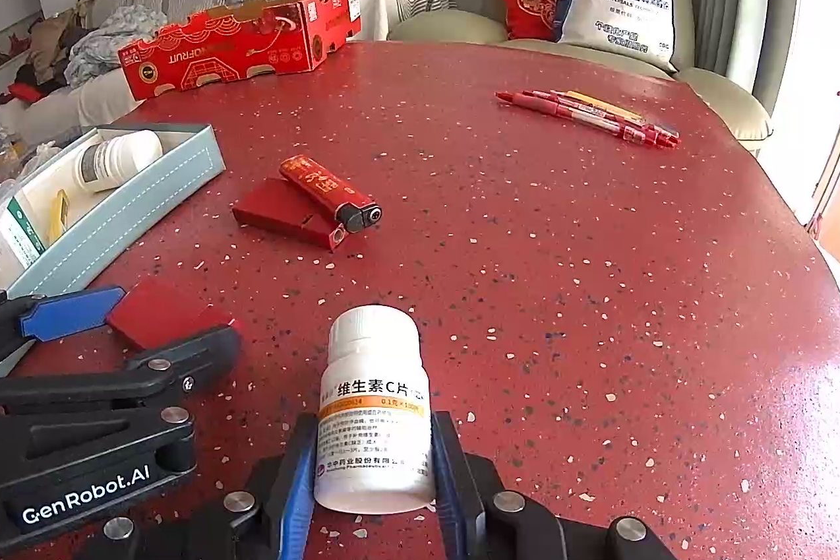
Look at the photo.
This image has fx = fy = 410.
Where is the red cardboard carton at column 289, row 34 vertically in the frame compared to the small white bottle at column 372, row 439, up or down?
up
Seen from the camera, does the small white bottle have to move closer or farther to get over to the red cardboard carton at column 289, row 34?
farther
Which way does the red cardboard carton at column 289, row 34 need to move, left or right, to be horizontally centred in the photo?
right
With an aperture of 0.05 m, is the gripper wide enough for the small white bottle?
yes
